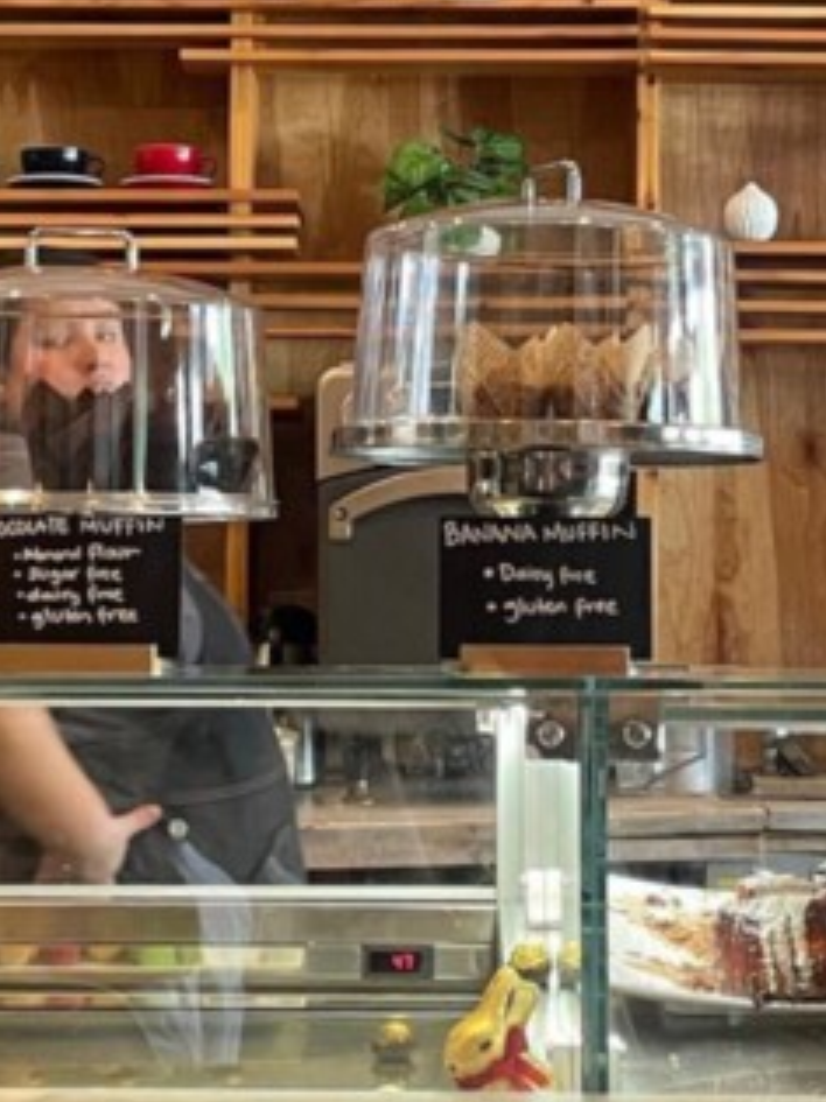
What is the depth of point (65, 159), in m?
4.270
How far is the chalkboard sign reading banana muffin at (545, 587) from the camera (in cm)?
165.1
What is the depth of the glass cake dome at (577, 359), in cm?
188.4
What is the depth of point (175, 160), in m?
4.281
